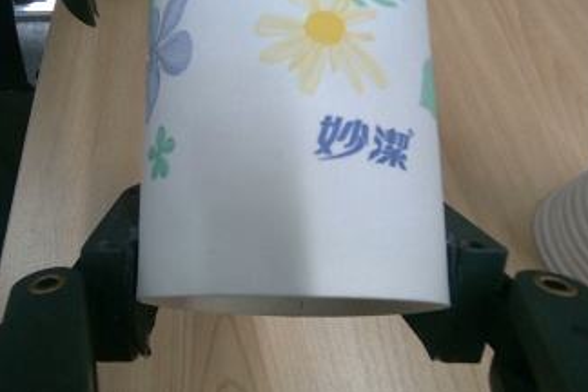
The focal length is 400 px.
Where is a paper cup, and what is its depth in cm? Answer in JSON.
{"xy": [289, 138], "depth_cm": 5.8}
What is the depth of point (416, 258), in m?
0.062
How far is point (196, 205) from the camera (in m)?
0.062
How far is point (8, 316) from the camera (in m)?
0.059
